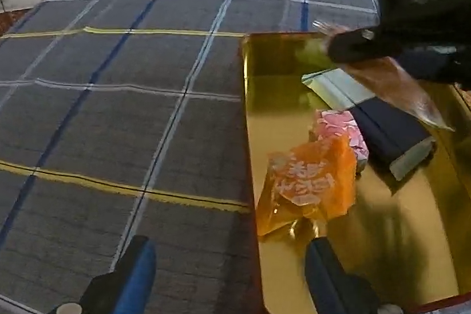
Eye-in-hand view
[request] In this photo, with respect to the orange foil snack bag seen at <309, 181>, does the gold tray seen at <430, 238> appear left or right?
[reply] Right
[request] Is the orange foil snack bag seen at <309, 181> too wide for a parallel gripper with a 3 centimeters stroke? (yes/no)
[reply] Yes
[request] Up or down in the image: which way must the orange foil snack bag seen at <309, 181> move to reach the gold tray seen at <430, 238>?
[reply] Down
